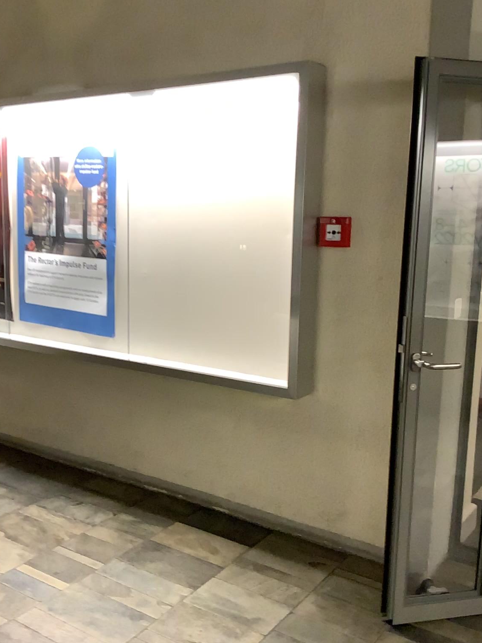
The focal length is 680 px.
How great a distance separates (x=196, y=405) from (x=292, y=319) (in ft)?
2.65

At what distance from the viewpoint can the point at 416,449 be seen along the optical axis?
2880 mm

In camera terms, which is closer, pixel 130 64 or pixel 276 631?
pixel 276 631

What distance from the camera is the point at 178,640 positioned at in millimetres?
2514

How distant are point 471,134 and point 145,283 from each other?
1.83 m

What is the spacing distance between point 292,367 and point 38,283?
1826 mm

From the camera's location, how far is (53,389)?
4.23 metres

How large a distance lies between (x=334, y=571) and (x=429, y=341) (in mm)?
1117

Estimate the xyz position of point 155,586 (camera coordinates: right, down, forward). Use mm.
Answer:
(-362, 1124, 2865)

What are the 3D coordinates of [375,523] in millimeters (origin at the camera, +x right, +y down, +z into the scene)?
(622, 933, 3154)

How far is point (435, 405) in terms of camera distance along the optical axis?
116 inches

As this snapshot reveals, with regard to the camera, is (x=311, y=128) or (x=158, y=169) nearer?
(x=311, y=128)

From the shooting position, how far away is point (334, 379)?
10.4 feet

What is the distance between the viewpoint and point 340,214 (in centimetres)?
305

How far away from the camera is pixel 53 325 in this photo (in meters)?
4.10

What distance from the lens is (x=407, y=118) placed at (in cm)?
277

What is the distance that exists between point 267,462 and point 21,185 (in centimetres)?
225

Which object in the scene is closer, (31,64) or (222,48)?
(222,48)

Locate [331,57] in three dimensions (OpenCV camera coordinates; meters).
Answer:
(0.40, -1.16, 2.98)

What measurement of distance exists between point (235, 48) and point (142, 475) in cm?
235

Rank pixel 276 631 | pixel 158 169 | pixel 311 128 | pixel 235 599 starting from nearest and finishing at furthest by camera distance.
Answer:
pixel 276 631
pixel 235 599
pixel 311 128
pixel 158 169

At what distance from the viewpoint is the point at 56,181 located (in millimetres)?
3948

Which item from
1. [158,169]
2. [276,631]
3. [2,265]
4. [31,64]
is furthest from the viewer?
[2,265]
